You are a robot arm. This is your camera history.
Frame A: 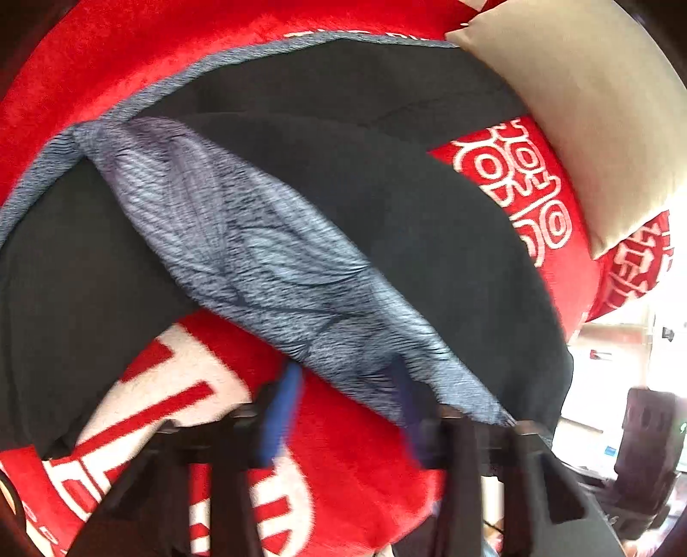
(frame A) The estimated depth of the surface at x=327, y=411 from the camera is 5.0in.
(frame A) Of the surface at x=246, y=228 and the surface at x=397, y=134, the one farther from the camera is the surface at x=397, y=134.
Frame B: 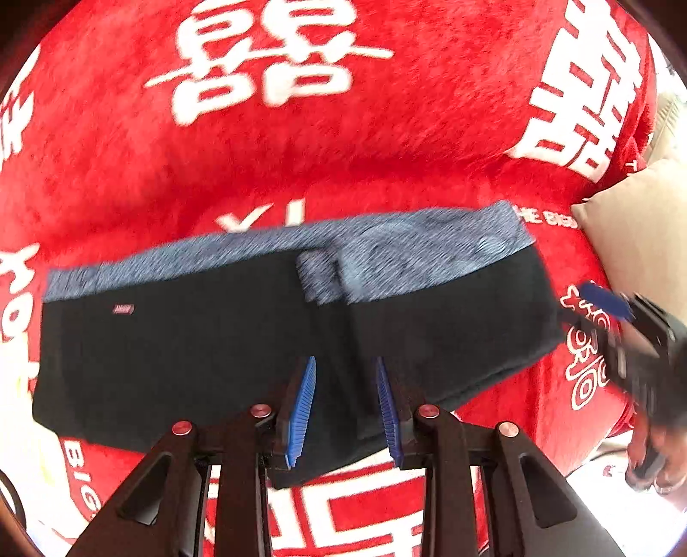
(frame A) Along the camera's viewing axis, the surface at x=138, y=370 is 4.3in out.
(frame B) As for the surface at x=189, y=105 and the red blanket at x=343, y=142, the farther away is the red blanket at x=343, y=142.
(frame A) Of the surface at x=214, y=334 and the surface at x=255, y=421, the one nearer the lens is the surface at x=255, y=421.
